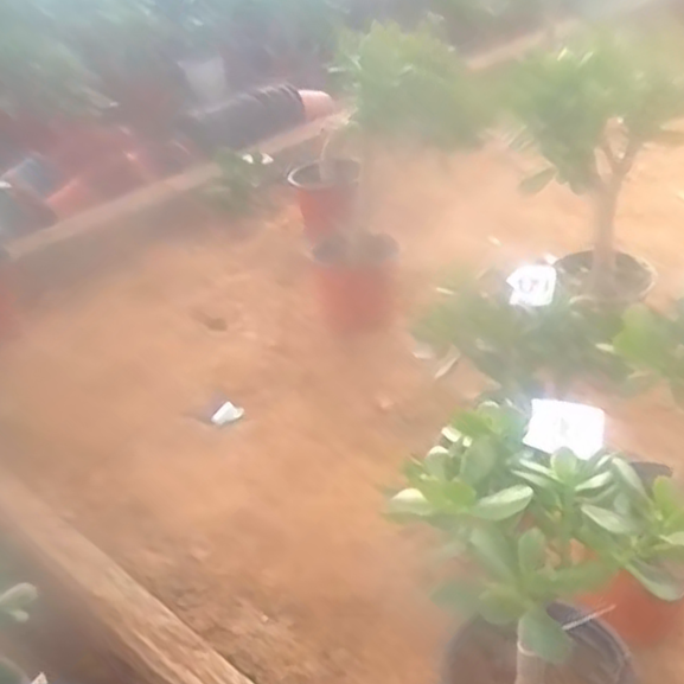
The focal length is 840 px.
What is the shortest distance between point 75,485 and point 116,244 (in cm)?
88.7

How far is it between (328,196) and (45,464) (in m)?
1.032

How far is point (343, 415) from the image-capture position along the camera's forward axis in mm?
1443

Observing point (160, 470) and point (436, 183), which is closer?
point (160, 470)

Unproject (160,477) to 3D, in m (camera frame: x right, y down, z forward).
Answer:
(-0.284, 0.211, 1.297)

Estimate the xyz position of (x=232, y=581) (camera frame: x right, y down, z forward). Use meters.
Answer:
(-0.145, 0.318, 1.102)

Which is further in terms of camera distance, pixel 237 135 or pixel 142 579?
pixel 237 135

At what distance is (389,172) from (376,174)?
25 mm

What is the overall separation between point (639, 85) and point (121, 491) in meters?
0.947

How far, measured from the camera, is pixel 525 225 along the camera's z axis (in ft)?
6.320

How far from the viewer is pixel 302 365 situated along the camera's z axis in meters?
1.585

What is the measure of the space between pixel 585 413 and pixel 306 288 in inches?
47.20

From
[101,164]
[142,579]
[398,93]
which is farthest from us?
[101,164]

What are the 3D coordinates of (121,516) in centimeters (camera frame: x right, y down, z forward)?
(-32.2, 25.4, 120.6)

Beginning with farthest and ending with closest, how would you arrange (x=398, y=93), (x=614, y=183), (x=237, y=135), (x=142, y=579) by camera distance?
1. (x=237, y=135)
2. (x=398, y=93)
3. (x=614, y=183)
4. (x=142, y=579)

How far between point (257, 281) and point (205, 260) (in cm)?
15.6

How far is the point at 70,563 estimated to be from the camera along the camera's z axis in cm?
104.5

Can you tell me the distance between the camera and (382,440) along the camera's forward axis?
137.7 centimetres

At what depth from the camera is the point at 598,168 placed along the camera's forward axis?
1256mm

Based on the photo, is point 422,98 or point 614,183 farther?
point 422,98

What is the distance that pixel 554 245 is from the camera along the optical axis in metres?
1.968

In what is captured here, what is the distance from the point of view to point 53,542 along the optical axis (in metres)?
1.093

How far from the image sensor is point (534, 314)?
92.9cm
